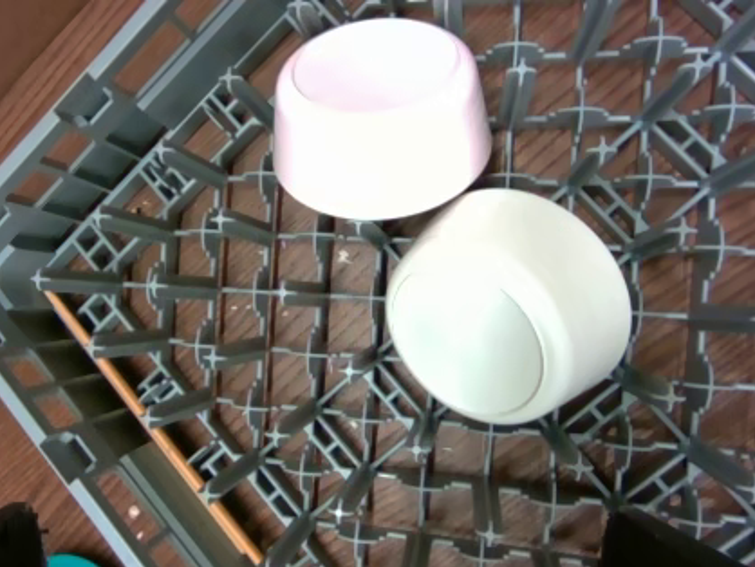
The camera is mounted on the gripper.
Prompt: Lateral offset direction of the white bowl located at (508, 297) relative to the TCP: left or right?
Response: right

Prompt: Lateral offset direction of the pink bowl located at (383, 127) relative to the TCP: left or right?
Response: right

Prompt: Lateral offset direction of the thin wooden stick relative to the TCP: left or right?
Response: left

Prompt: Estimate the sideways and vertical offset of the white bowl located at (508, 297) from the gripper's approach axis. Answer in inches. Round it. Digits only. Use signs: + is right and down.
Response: (3, 1)

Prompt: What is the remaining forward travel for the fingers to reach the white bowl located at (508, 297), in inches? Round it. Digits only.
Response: 6

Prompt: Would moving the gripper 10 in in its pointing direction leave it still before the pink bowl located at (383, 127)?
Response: No.

